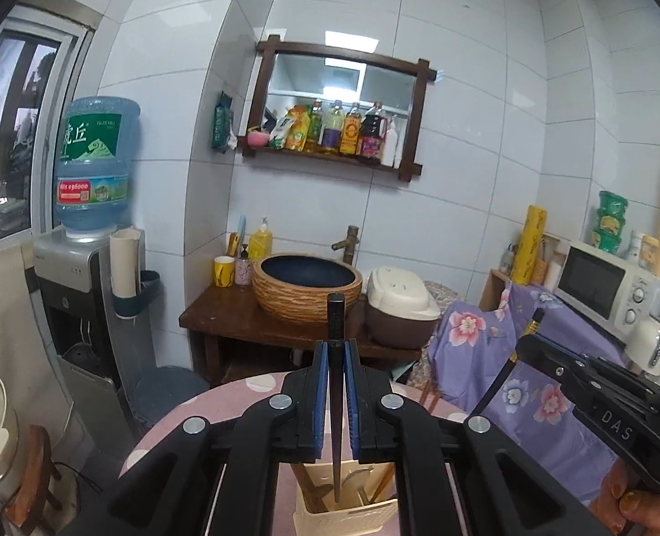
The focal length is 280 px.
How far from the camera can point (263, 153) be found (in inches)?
43.20

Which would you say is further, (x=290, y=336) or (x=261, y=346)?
(x=261, y=346)

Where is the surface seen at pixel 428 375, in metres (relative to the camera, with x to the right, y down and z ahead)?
(0.328, 0.358, 0.845)

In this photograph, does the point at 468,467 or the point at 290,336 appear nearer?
the point at 468,467

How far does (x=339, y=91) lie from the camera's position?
103.0 cm

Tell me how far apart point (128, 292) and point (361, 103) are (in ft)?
3.637

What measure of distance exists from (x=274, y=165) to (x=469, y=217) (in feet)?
2.997

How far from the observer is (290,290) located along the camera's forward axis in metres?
0.814

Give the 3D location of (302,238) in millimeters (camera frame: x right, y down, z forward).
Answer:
(-118, -129, 1211)

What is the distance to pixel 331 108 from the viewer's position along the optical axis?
0.997m

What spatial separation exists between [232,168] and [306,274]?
55.8 centimetres

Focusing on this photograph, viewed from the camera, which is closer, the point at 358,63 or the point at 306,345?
the point at 306,345

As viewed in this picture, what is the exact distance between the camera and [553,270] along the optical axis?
3.019 ft

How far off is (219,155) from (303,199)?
15.76 inches

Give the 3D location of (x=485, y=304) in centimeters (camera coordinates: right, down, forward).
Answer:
(80.1, 18.1, 127.5)

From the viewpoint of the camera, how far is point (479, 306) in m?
1.320

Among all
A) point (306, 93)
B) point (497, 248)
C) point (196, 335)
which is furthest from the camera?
point (497, 248)

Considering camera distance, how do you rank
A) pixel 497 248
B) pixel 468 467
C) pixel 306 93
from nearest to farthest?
pixel 468 467 → pixel 306 93 → pixel 497 248

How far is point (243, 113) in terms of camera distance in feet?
3.392

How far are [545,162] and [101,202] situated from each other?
1855 millimetres

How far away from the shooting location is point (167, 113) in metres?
0.665

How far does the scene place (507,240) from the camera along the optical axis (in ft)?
4.007

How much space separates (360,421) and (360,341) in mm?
808
